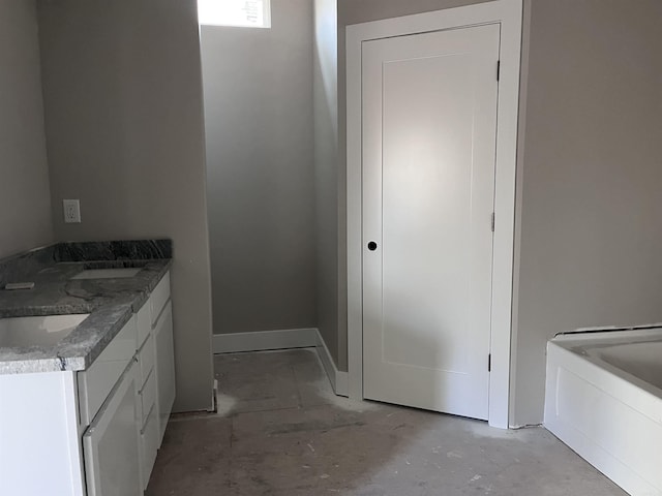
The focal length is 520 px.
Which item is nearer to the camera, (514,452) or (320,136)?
(514,452)

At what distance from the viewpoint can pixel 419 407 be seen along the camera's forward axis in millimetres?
2832

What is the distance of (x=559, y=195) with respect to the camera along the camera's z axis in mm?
2494

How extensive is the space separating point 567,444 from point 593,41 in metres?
1.91

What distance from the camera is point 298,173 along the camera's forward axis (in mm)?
3750

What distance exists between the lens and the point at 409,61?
8.60ft

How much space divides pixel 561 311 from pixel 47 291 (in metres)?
2.29

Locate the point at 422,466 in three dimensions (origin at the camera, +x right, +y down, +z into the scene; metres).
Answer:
(0.41, 0.98, 2.30)

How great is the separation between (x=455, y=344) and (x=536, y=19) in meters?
1.62

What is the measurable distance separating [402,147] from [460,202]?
1.36 feet

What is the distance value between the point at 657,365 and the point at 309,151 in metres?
2.49

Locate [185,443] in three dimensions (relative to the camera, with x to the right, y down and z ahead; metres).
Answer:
(-0.70, 0.95, 2.49)

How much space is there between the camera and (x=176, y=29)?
2.52 m

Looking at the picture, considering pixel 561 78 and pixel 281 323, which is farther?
pixel 281 323

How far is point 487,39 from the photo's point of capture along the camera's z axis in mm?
2449

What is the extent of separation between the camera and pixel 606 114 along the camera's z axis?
247cm

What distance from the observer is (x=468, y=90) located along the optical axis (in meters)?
2.52

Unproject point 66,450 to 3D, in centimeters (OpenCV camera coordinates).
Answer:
(-62, 48, 121)

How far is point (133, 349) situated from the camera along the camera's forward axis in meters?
1.76

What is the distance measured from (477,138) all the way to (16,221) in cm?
211
